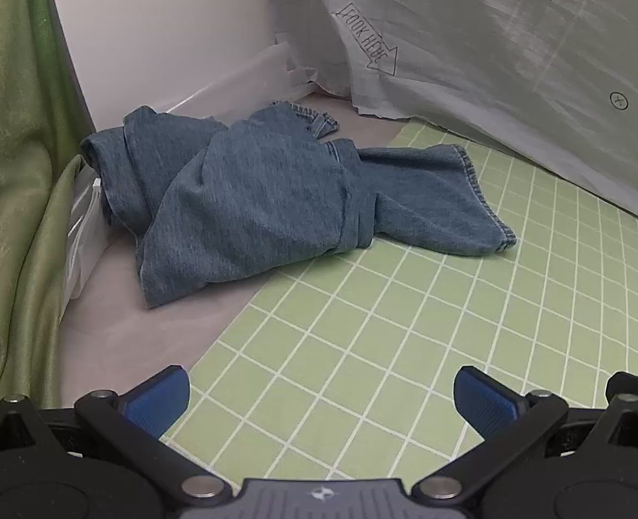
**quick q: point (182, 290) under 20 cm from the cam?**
Nope

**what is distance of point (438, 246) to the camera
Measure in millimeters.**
Roughly 403 mm

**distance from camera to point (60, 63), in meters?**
Roughly 0.35 m

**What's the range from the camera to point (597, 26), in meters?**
Roughly 0.37 m

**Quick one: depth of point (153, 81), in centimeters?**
Roughly 45 cm

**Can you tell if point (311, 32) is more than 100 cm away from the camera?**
Nope

